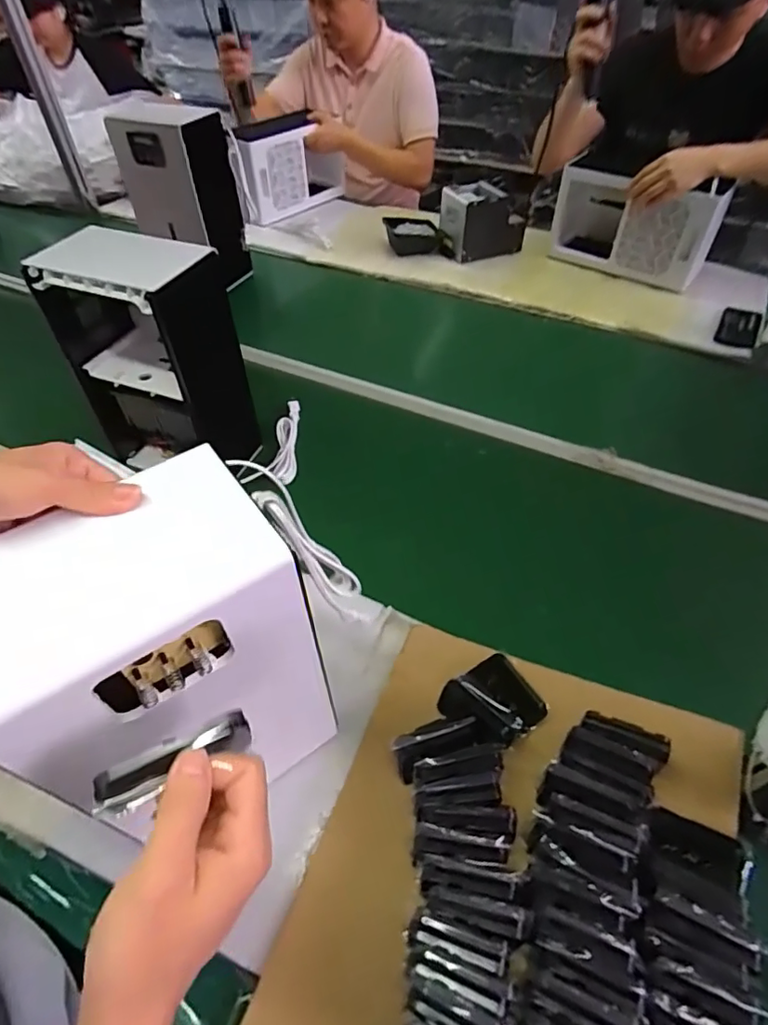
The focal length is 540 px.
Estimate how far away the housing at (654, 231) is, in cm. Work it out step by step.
Edges: (555, 205), (715, 238)
Actual span ≈ 38.6 cm
Apparent span = √((715 - 555)² + (238 - 205)²) = 163 px
Depth = focal length · actual span / apparent span = 540 · 38.6 / 163 = 127.9 cm
